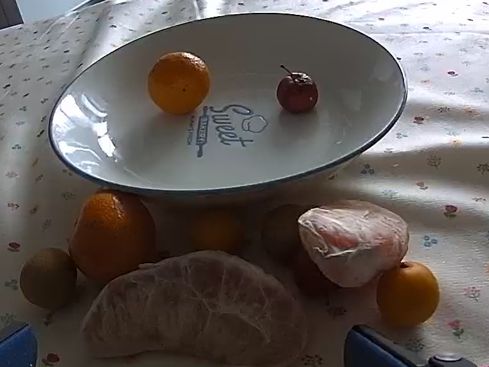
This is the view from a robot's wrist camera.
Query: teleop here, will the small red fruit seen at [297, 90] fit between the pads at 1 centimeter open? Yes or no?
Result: no
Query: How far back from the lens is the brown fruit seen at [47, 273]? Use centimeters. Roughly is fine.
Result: Its depth is about 20 centimeters.
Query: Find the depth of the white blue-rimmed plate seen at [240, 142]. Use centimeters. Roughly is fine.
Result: Its depth is about 27 centimeters.
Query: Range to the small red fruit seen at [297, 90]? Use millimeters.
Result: Around 272 millimeters.
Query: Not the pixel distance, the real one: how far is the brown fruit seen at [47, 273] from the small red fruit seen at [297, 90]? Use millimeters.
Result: Straight line: 175 millimeters.
